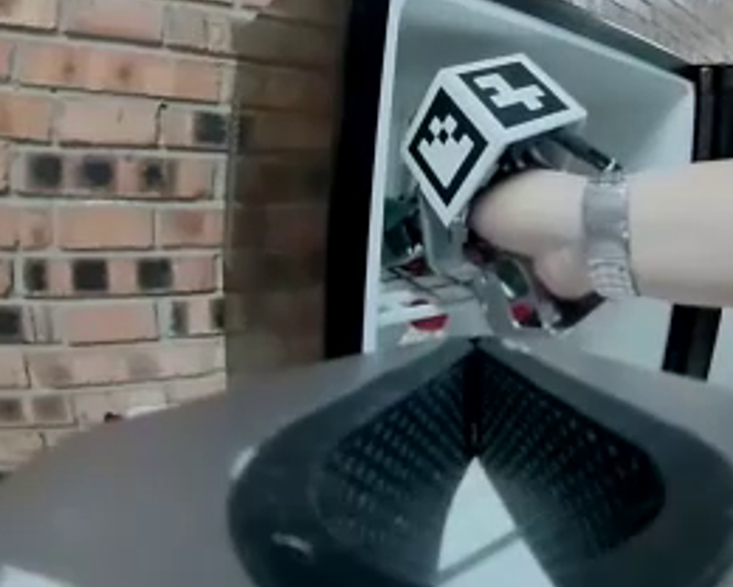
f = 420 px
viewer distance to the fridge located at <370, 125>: 7.6 in
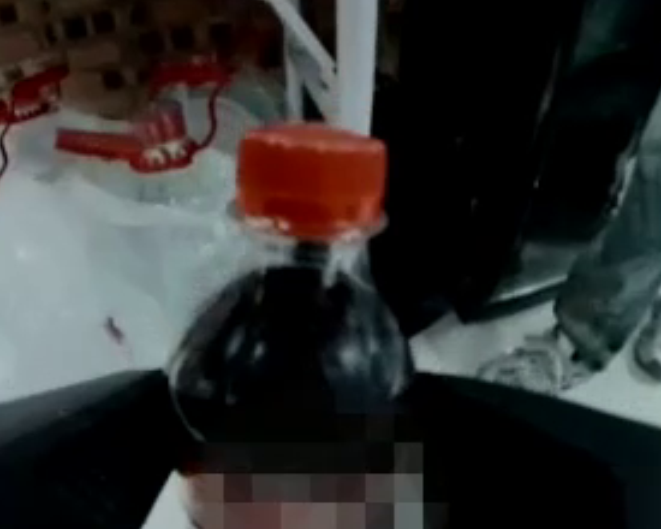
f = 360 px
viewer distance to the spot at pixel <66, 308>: 14.6 in
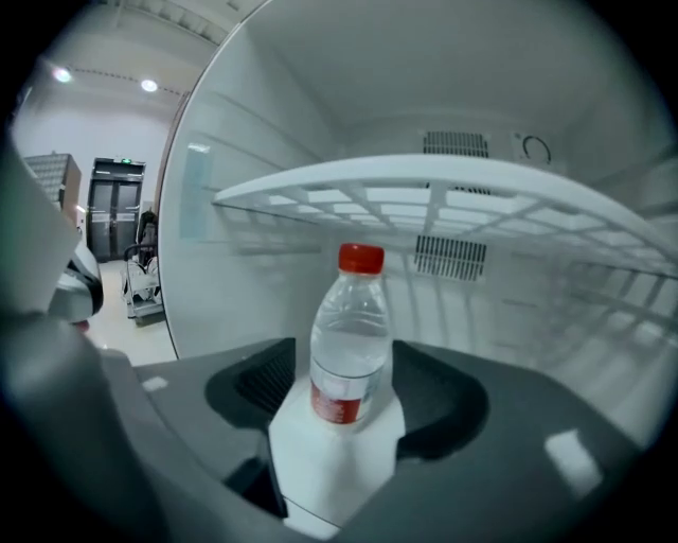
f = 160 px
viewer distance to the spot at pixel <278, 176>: 2.5 in
